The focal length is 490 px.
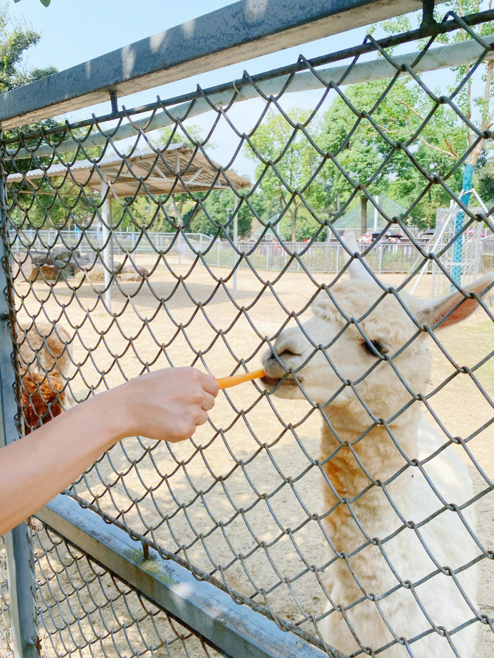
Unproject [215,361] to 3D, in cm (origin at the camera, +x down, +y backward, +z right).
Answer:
(53, -801, -51)

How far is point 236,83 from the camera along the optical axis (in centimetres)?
125

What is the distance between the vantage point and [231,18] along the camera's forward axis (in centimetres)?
117

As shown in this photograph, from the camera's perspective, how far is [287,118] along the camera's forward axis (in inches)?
45.0

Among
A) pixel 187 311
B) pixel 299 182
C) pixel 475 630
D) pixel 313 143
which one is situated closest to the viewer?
pixel 313 143

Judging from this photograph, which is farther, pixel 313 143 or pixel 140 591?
pixel 140 591

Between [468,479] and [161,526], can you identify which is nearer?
[468,479]

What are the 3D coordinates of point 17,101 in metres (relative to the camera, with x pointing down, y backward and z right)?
(-0.83, -1.79, -0.84)

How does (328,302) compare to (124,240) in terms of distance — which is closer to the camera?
(328,302)

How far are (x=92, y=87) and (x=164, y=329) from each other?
897cm

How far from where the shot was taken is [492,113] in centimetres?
1076

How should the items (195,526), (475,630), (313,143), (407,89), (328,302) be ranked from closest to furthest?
1. (313,143)
2. (328,302)
3. (475,630)
4. (195,526)
5. (407,89)

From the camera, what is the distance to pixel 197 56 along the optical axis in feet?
4.11

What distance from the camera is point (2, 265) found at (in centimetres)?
195

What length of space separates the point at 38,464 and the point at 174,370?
0.32 meters

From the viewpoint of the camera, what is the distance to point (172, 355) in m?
8.39

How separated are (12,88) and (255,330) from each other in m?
26.0

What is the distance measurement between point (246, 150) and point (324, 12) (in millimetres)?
33155

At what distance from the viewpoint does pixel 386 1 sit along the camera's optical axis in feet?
3.09

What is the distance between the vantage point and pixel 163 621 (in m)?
2.89

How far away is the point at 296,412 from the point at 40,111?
4.78 metres

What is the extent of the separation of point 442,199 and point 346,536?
143 feet

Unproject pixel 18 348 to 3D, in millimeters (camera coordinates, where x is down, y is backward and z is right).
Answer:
(84, -2094, -976)
